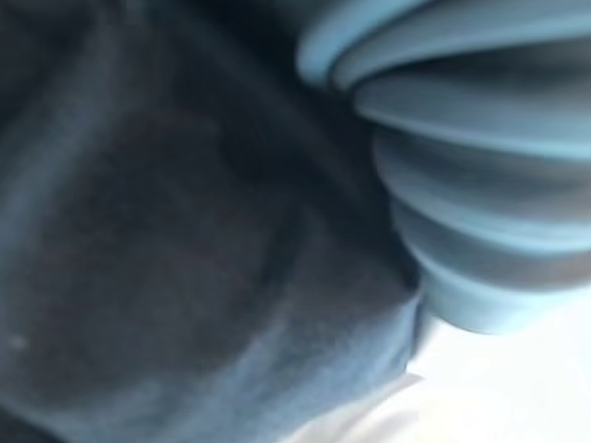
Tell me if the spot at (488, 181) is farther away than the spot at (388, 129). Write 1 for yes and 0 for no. 0
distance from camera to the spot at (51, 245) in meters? Depth: 0.088 metres.
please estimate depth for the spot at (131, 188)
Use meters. Looks like 0.091 metres.
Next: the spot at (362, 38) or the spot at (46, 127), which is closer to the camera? the spot at (362, 38)
